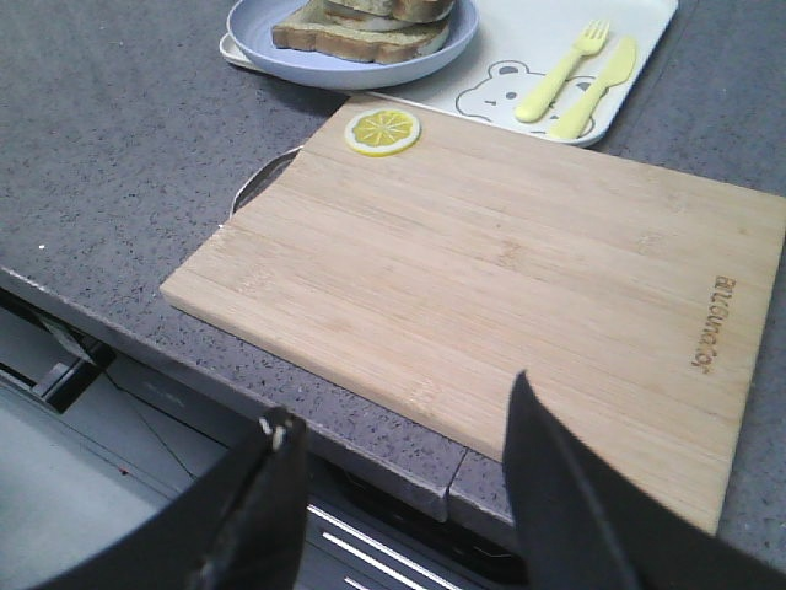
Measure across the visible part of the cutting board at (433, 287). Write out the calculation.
True size ≈ 32.7 cm
Opposite edges: (216, 233), (752, 367)
Size in pixels = √((752 − 216)² + (367 − 233)²) = 552 px
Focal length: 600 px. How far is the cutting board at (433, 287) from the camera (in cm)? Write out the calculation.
Depth = focal length × true size / size in pixels = 600 × 32.7 / 552 = 35.5 cm
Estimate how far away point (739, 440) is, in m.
0.30
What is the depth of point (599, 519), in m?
0.07
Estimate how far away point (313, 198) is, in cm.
42.5
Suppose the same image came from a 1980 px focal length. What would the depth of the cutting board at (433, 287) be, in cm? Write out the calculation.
Depth = focal length × true size / size in pixels = 1980 × 32.7 / 552 = 117.3 cm
